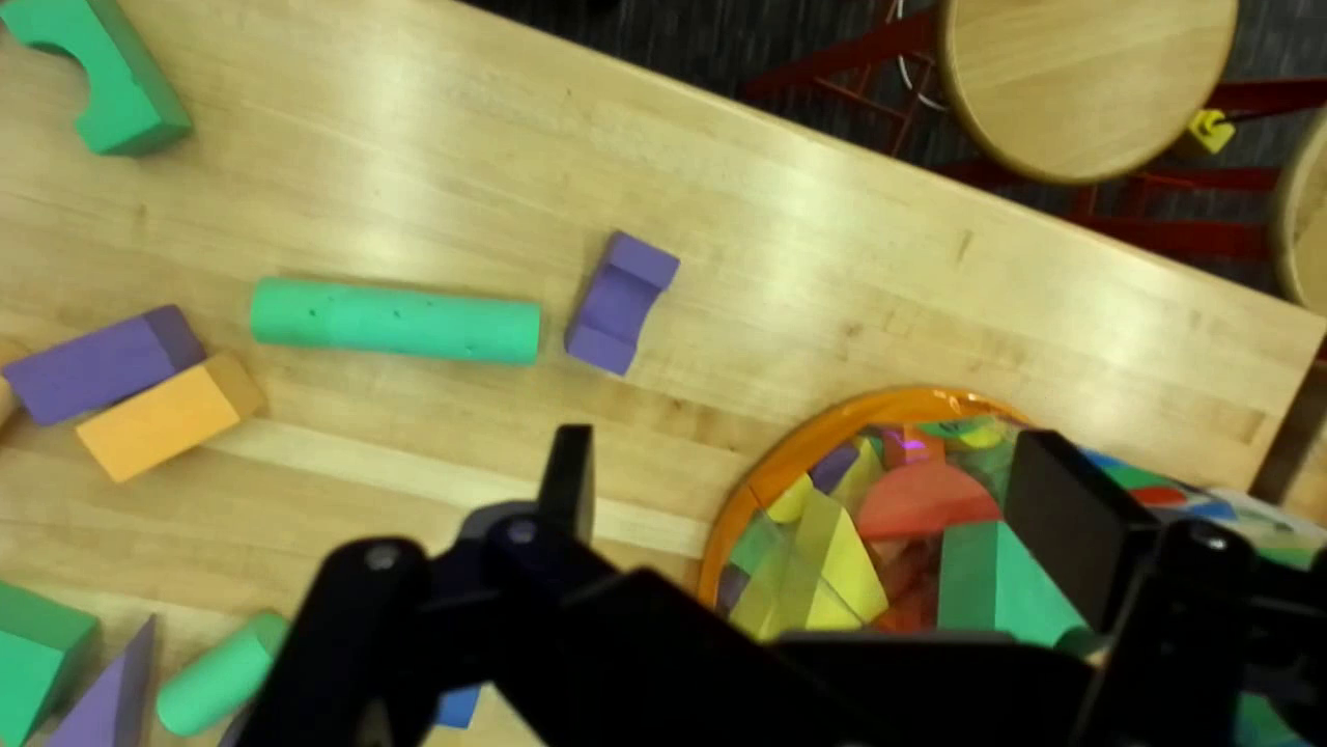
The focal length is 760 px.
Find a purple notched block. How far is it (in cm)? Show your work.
Position in the image: (620, 304)
Endpoints: (589, 363), (647, 244)
Span in pixels = sqrt((647 - 589)^2 + (363 - 244)^2) = 132 px
True span: about 7.5 cm
Distance from the camera = focal length * true span / span in pixels = 760 * 7.5 / 132 = 43.2 cm
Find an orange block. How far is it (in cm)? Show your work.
Position in the image: (170, 417)
Endpoints: (155, 385), (188, 450)
Span in pixels = sqrt((188 - 155)^2 + (450 - 385)^2) = 73 px
True span: about 3.9 cm
Distance from the camera = focal length * true span / span in pixels = 760 * 3.9 / 73 = 40.6 cm
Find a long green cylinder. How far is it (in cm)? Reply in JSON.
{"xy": [394, 320], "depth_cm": 41.7}
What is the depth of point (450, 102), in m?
0.429
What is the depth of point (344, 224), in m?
0.436
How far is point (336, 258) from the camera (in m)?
0.439
